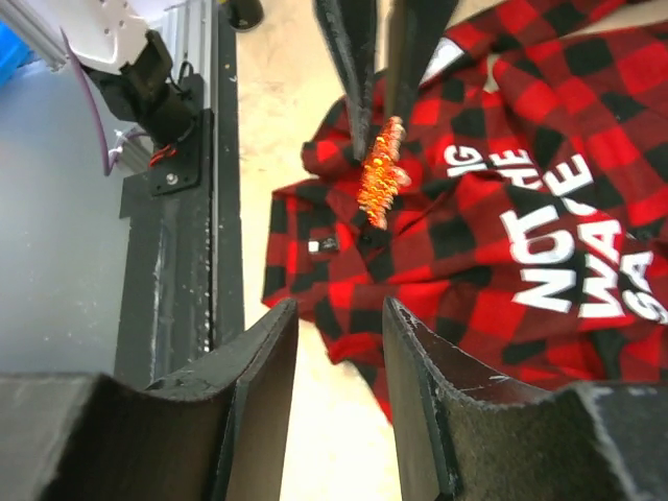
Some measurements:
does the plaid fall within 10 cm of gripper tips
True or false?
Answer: False.
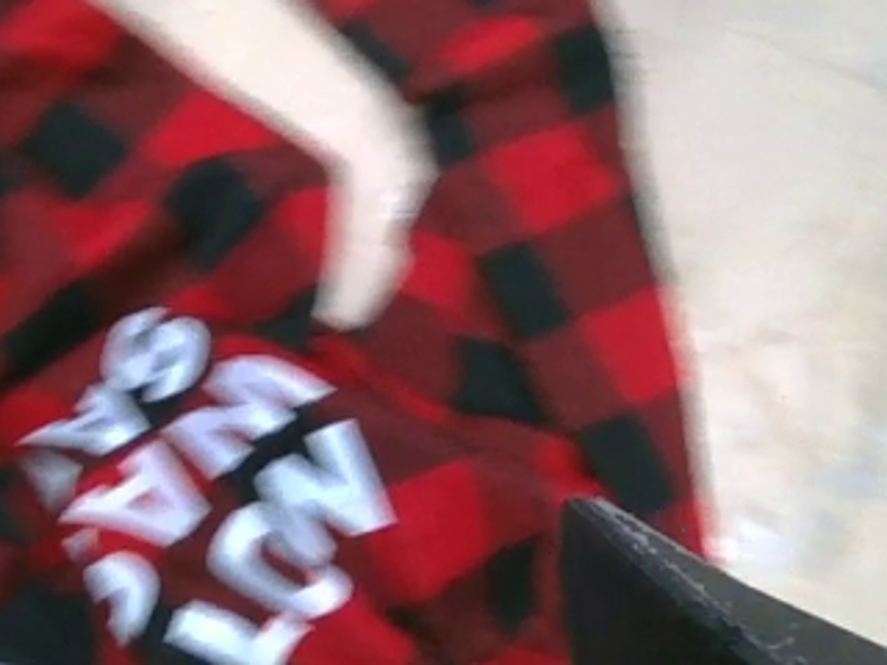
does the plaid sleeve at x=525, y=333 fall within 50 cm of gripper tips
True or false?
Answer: True.
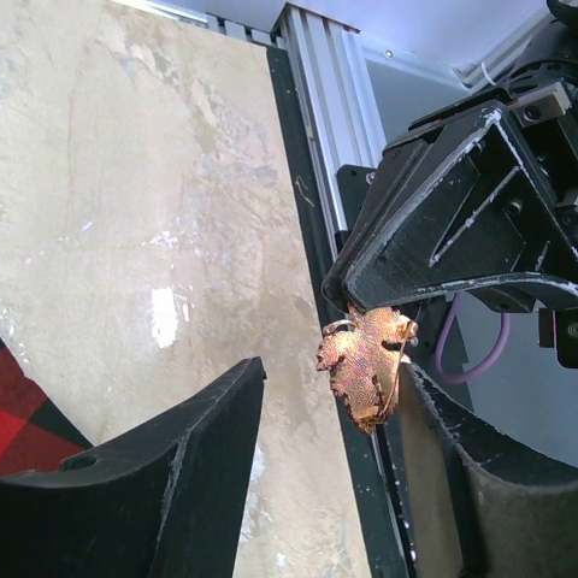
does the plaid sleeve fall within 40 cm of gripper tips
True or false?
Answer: True.
